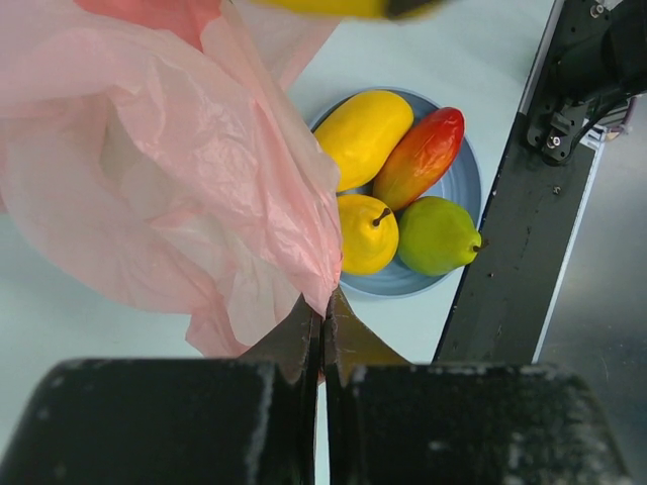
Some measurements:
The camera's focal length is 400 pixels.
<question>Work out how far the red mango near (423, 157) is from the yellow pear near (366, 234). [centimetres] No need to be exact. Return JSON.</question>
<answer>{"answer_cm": 10}</answer>
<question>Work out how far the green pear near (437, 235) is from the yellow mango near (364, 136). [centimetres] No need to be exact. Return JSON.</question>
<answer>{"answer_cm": 10}</answer>
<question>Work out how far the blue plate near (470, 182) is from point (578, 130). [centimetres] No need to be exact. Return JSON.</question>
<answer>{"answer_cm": 17}</answer>
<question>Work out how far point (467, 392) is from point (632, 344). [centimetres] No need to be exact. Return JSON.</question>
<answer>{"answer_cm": 60}</answer>
